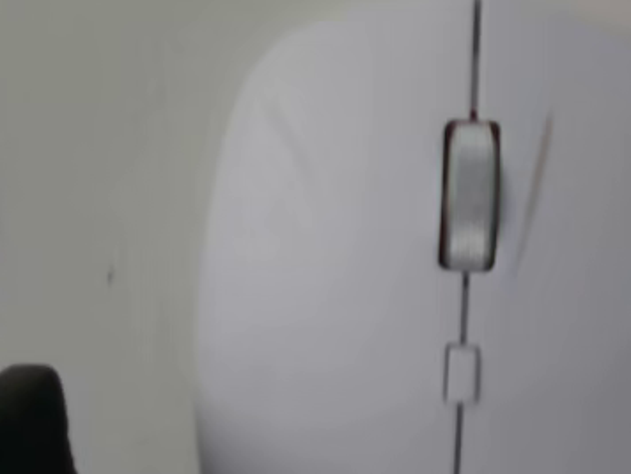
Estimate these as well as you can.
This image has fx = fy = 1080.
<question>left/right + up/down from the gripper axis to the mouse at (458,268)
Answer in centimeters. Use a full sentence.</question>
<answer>To face the mouse at (458,268) head-on, the hand should translate 0.3 centimetres to the left and 1.4 centimetres up.</answer>
